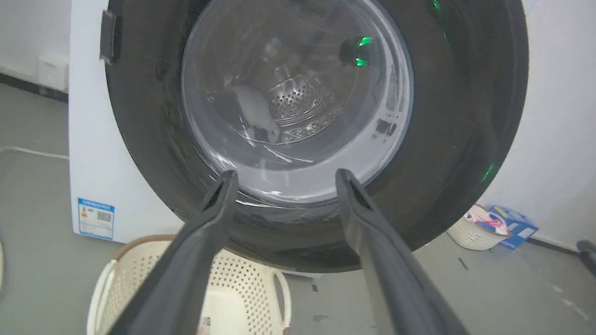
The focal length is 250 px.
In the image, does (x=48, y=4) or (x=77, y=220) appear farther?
(x=48, y=4)

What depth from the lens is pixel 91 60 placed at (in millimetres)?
326

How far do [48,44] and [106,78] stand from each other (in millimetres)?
788

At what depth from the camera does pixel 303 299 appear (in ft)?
2.198

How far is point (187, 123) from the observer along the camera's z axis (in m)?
0.403

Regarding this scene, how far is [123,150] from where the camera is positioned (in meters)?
0.412

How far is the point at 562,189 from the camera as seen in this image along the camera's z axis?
4.727 feet

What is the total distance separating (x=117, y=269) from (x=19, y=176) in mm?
468

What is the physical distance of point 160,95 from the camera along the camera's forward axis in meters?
0.357

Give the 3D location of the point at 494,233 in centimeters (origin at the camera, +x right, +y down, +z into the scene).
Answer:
(98.5, 33.4, 125.0)

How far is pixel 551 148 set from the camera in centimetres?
126.9

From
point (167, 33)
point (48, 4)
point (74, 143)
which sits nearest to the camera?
point (167, 33)

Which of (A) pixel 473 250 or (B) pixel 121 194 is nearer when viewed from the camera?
(B) pixel 121 194

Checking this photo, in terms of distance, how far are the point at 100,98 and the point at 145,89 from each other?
0.084 metres

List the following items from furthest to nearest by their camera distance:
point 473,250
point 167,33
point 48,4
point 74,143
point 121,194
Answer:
point 473,250, point 48,4, point 121,194, point 74,143, point 167,33

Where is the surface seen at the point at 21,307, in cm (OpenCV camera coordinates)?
(-49.5, 25.3, 39.7)

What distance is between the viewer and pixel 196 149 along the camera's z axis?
41.4 centimetres

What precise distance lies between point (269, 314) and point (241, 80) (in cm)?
44.0

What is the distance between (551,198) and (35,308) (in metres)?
2.277

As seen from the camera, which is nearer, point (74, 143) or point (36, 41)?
point (74, 143)

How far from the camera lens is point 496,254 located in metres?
1.361

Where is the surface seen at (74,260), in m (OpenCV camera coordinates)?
(-0.474, 0.199, 0.495)

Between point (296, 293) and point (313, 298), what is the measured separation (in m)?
0.053
